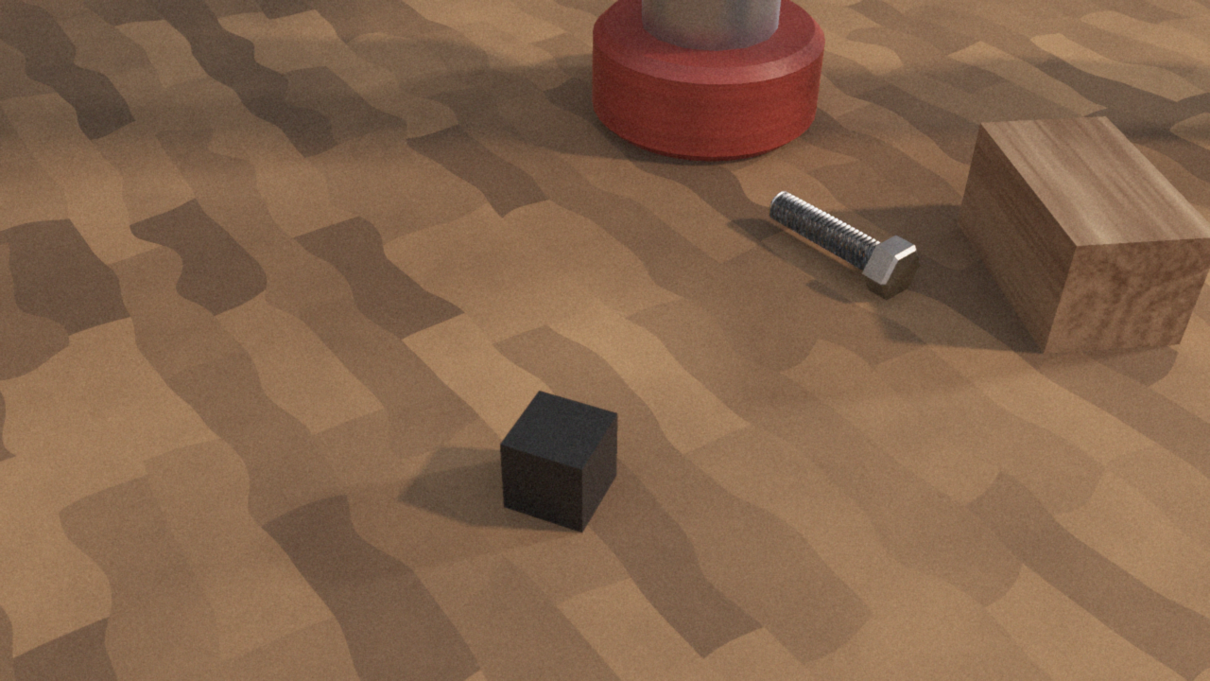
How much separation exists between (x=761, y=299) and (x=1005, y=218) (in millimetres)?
75

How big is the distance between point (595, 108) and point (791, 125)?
72 mm

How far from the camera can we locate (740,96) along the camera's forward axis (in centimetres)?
38.9

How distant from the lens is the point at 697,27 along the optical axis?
0.393m

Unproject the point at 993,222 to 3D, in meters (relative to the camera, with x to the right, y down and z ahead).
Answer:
(0.116, -0.035, 0.352)

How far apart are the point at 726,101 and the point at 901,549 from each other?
0.583ft

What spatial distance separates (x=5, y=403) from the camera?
12.03 inches

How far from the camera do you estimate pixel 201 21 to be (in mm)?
498

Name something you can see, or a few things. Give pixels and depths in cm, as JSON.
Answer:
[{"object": "bolt", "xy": [850, 245], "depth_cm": 34.9}]

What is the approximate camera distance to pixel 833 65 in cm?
46.9

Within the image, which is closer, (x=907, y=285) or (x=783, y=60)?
(x=907, y=285)

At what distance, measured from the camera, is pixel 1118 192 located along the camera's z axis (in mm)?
324

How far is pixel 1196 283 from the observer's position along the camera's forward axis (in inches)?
12.44

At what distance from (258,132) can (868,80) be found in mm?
232

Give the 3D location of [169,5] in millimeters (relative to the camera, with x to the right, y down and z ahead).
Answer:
(-190, -146, 511)

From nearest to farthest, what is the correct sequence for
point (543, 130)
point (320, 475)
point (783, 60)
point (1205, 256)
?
1. point (320, 475)
2. point (1205, 256)
3. point (783, 60)
4. point (543, 130)

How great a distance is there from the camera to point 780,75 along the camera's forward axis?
39.1cm

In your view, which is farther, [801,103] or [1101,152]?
[801,103]
